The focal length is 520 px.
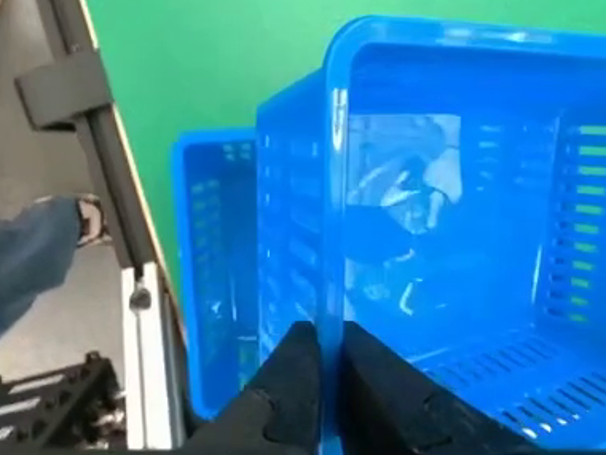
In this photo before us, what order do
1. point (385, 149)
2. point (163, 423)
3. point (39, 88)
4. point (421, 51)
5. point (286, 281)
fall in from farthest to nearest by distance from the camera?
point (39, 88), point (163, 423), point (385, 149), point (286, 281), point (421, 51)

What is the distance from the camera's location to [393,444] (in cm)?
6.5

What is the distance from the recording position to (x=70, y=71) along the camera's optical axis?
0.790 feet

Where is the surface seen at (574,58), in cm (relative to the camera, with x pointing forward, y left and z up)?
(12.2, -6.1, 3.8)

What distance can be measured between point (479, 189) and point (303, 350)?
4.85 inches

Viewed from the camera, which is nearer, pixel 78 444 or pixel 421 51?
pixel 421 51

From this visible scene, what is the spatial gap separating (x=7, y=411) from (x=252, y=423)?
1.315 feet

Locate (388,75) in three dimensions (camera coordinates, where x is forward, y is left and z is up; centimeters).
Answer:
(12.7, -2.0, 3.6)

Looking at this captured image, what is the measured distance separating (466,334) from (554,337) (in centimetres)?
3.6

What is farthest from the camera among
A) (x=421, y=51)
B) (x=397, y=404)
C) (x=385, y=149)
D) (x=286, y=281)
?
(x=385, y=149)

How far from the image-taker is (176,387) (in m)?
0.232

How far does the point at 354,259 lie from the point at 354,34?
0.301ft

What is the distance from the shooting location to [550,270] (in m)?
0.205

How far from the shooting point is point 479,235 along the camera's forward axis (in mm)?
191

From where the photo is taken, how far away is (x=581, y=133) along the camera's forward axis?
0.191m

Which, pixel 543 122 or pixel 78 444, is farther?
pixel 78 444

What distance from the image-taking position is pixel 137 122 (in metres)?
0.247

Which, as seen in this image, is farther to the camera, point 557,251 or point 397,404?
point 557,251

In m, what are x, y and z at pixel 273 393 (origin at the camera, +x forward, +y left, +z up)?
(0.070, 0.004, -0.023)

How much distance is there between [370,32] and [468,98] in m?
0.083

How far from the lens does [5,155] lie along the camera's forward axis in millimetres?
959

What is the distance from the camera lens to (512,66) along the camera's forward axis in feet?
0.416

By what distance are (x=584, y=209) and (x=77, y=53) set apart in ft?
0.740
